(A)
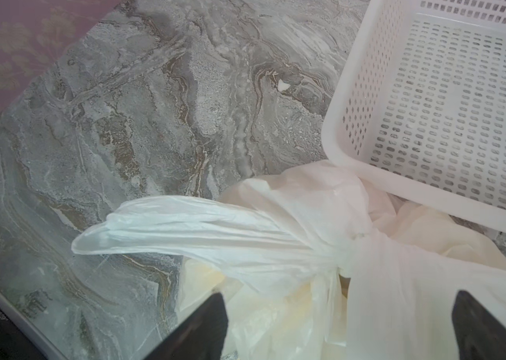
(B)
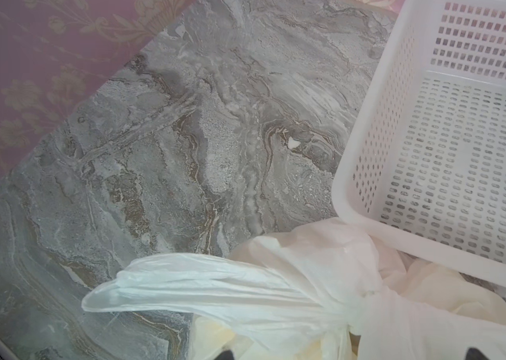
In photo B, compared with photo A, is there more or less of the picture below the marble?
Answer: less
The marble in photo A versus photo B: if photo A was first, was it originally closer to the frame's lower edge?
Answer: no
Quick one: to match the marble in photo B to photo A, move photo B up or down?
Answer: up
